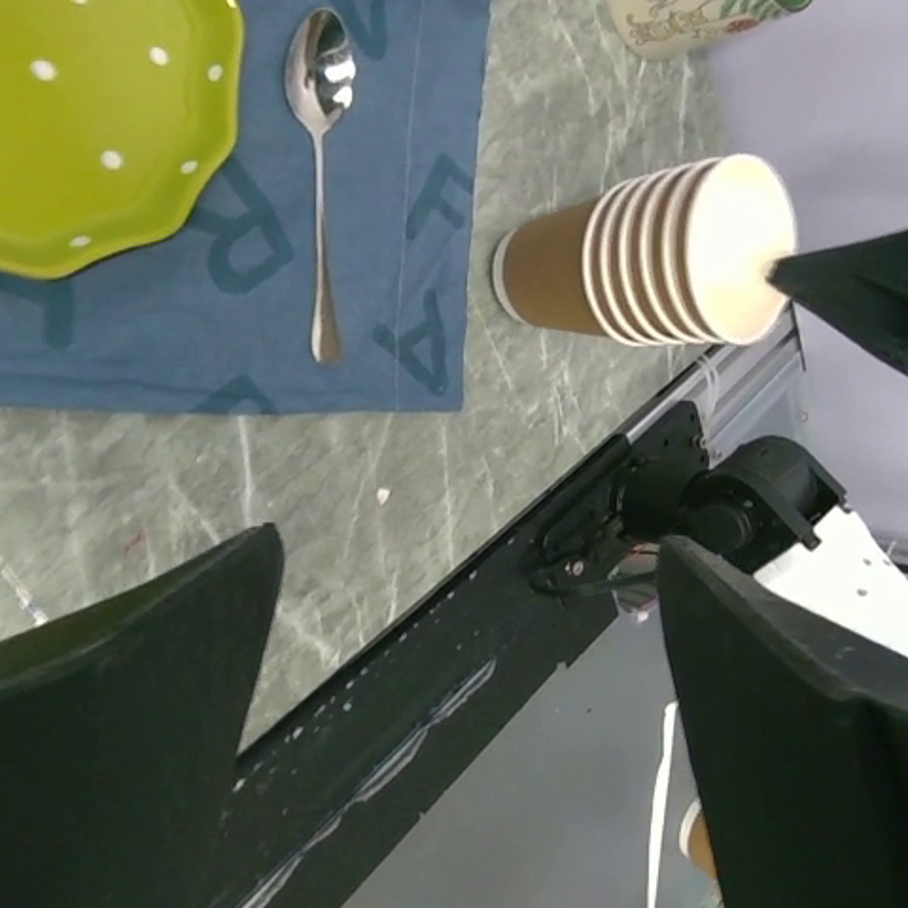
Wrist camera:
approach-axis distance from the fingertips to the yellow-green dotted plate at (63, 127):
21 centimetres
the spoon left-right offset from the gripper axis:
left 8 centimetres
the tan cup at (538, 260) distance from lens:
42 centimetres
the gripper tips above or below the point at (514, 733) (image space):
above
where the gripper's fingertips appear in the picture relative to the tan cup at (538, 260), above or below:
below
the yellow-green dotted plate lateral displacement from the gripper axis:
left 17 centimetres
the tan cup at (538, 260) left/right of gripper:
right
